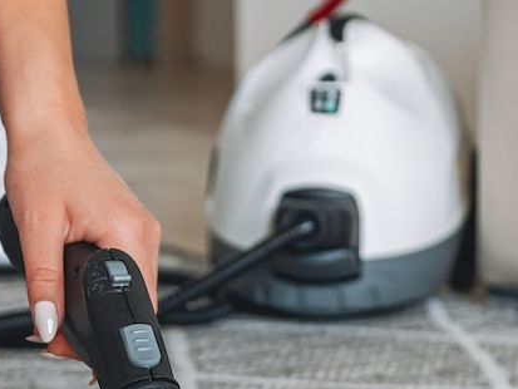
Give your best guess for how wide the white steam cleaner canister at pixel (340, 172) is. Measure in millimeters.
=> Looks like 260 millimeters.
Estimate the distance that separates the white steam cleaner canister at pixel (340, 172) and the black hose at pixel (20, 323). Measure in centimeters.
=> Close to 38.8 centimeters.
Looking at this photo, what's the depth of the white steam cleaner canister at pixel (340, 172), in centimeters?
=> Depth: 221.1 centimeters.
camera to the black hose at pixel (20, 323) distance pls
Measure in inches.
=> It's roughly 78.9 inches from the lens.
